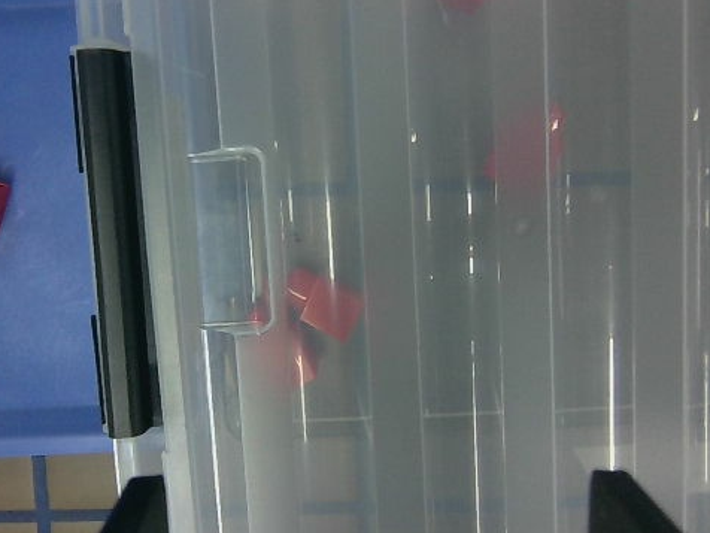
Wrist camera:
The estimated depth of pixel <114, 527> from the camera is 5 inches.
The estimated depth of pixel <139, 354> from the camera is 12 inches.
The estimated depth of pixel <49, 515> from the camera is 20 inches.
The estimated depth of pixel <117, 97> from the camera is 11 inches.
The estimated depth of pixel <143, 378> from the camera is 12 inches.
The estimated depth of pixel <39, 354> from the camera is 19 inches.
